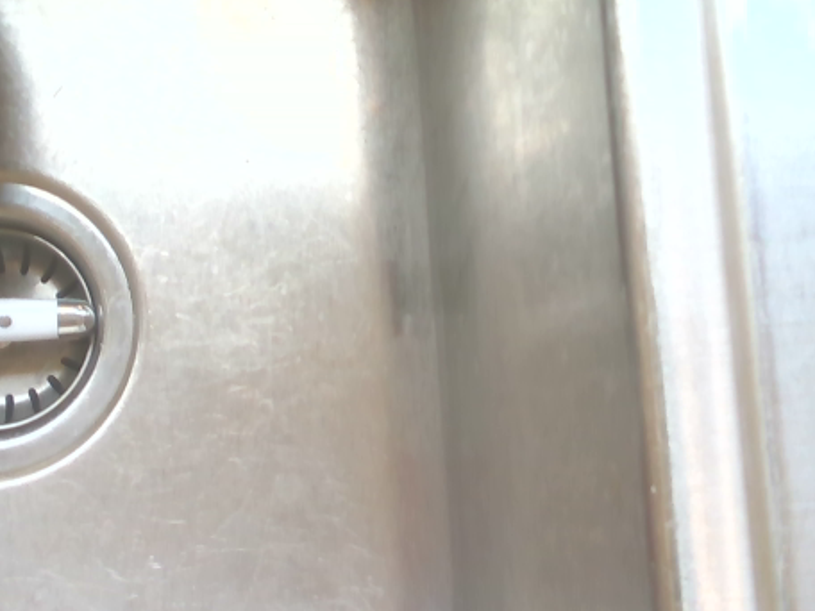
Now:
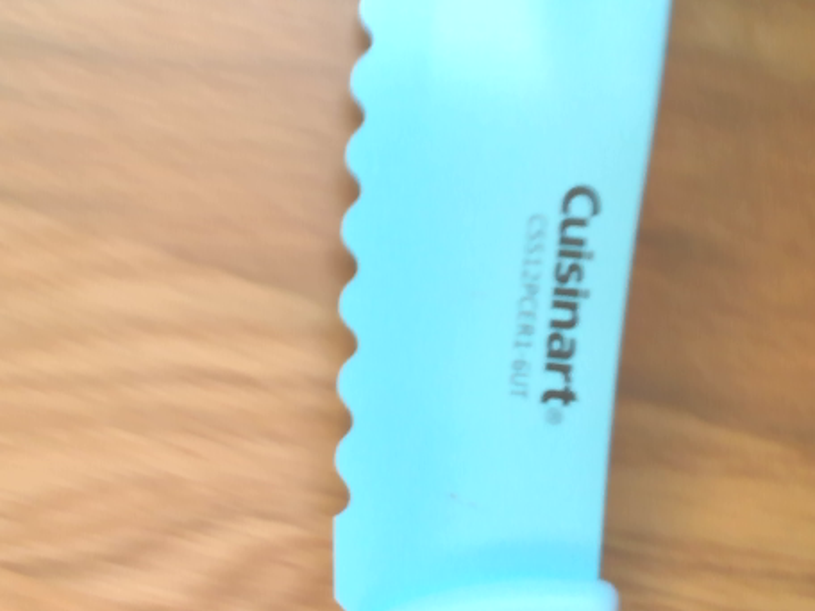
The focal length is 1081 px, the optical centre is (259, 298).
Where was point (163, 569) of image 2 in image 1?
out of view
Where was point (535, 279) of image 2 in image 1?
out of view
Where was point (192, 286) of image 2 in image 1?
out of view
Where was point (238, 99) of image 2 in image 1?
out of view
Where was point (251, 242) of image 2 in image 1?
out of view
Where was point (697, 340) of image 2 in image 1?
out of view
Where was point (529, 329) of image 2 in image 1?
out of view
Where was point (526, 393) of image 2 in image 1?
out of view
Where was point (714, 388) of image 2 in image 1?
out of view
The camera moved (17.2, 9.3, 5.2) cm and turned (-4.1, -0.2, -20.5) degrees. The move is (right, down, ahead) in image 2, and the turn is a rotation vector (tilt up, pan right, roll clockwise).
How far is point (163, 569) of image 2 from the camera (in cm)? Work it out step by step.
In image 1: out of view, so can't triangulate
Estimated depth ~ 16.4 cm
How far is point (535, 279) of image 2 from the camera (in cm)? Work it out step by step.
In image 1: out of view, so can't triangulate
Estimated depth ~ 14.8 cm
